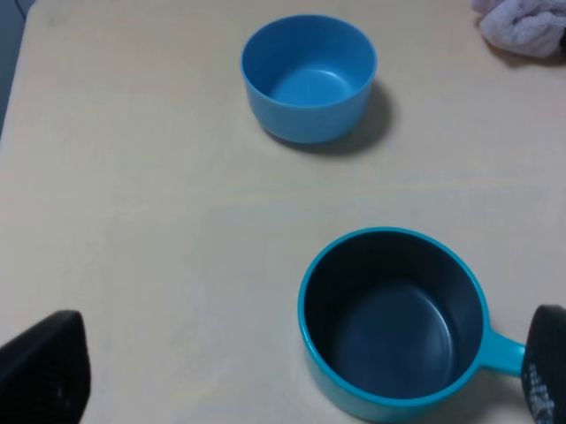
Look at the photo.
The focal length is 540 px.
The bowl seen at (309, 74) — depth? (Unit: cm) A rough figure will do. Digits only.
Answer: 51
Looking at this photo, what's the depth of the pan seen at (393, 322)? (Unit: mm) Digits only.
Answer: 384
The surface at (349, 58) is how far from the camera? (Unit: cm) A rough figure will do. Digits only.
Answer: 49
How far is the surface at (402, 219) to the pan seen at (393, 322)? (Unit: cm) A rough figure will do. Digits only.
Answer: 9
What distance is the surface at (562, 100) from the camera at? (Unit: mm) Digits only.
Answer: 498
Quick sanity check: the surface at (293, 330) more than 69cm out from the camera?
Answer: no
